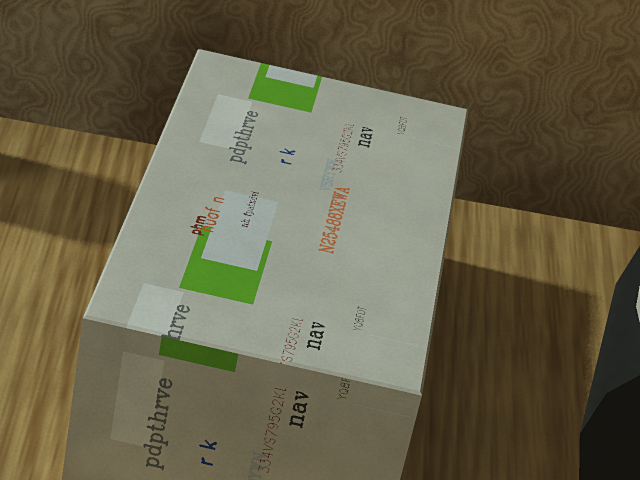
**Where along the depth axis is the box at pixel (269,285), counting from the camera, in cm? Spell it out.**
fifty-eight centimetres

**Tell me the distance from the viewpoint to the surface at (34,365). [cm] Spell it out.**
sixty-three centimetres

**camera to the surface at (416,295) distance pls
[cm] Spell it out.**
fifty-nine centimetres

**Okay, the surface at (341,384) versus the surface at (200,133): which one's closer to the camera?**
the surface at (341,384)

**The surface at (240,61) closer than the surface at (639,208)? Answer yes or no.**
yes

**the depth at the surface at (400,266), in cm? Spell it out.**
sixty centimetres

